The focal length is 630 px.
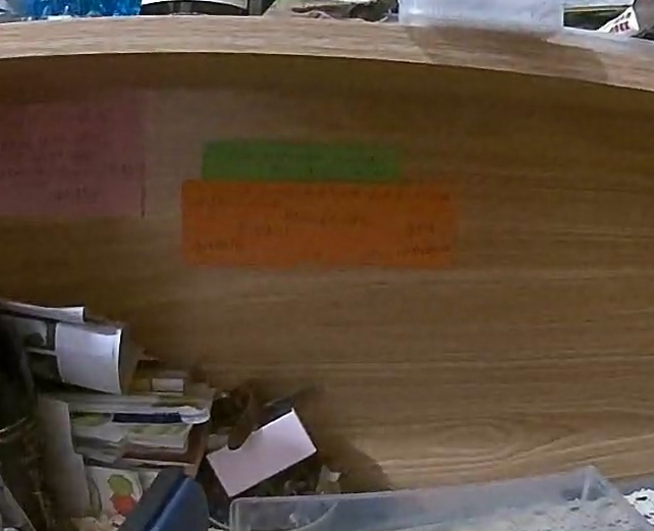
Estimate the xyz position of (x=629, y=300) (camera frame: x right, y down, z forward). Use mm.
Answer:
(261, 28, 498)

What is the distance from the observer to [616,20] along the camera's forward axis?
0.248 m

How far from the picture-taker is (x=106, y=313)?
47.1cm

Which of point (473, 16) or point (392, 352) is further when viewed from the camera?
point (392, 352)

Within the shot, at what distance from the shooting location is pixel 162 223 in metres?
0.461

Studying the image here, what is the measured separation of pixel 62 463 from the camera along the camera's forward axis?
0.349 metres

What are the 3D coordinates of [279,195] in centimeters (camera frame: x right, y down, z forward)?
(-3.6, -5.2, 46.2)

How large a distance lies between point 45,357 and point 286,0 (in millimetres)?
243

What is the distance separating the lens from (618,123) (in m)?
0.463

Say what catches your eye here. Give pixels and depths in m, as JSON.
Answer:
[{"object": "cluttered shelf", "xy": [341, 51], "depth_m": 0.235}]

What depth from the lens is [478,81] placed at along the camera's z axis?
0.292 m

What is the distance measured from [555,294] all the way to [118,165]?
1.190 ft

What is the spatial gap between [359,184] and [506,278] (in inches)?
5.57

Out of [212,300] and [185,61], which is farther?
[212,300]

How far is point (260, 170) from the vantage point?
458mm

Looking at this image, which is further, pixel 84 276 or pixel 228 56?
pixel 84 276

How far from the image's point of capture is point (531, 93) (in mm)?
321

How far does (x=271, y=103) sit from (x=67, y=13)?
210 millimetres
